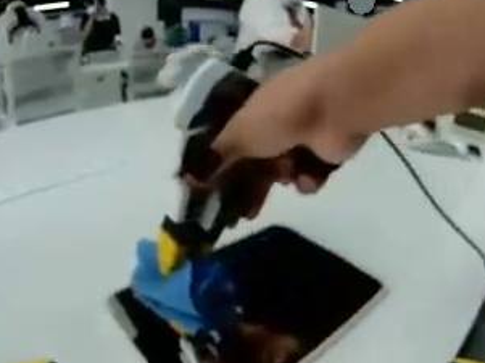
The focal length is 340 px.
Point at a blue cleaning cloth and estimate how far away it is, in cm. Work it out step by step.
Pixel: (195, 297)
Edges: (174, 324), (194, 260)
Span in pixels = sqrt((194 - 174)**2 + (324 - 260)**2) = 67 px
Physical span ~ 5.7 cm
Depth = focal length * physical span / span in pixels = 340 * 5.7 / 67 = 28.9 cm
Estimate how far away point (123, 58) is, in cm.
296.2
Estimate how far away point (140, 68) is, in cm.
294.6
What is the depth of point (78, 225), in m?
0.413
